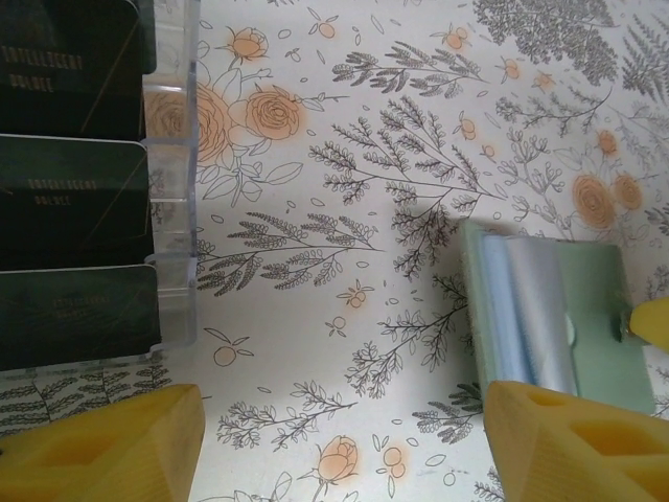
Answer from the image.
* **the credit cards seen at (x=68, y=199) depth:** 10.7 cm
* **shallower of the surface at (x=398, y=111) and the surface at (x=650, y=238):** the surface at (x=398, y=111)
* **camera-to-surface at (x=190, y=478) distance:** 8.8 cm
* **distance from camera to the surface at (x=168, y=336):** 15.9 cm
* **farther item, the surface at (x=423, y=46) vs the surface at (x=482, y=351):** the surface at (x=423, y=46)
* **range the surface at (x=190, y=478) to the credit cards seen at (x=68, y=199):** 7.7 cm
